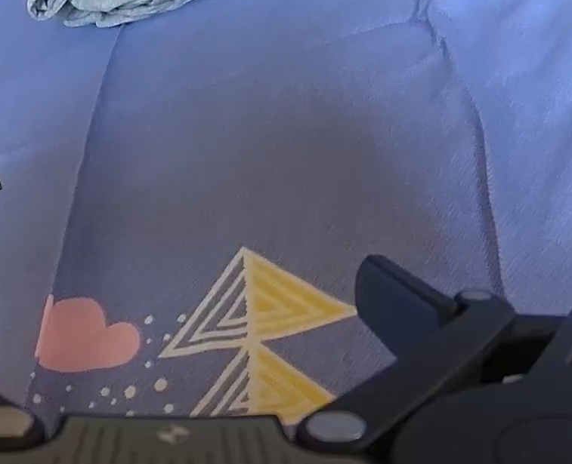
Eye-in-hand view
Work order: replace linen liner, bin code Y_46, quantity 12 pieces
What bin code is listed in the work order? Y_46
Out of the point at (212, 58) and the point at (503, 259), which one is the farther away? Reply in plain English. Looks like the point at (212, 58).
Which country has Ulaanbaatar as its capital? Mongolia
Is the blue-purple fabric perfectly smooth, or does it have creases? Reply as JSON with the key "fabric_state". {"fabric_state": "creased"}
Guess how far the bedsheet located at (332, 111) is from the lens. Reply in plain English. The depth is 327 mm.
Judging from the image, how far is the point at (212, 58) from the bedsheet located at (332, 111)? Reply in plain English. It's about 125 mm.
Is the camera closer to the point at (257, 197) than to the point at (485, 253)? no
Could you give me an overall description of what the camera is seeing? The view looks down on a blue-purple cloth printed with a pink rounded shape, pale dots, and yellow and white triangles. A bunched-up light grey cloth sits at the top left edge. Dark gripper parts fill the bottom of the picture.
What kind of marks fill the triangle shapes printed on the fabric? Nested stripes following the triangle outlines
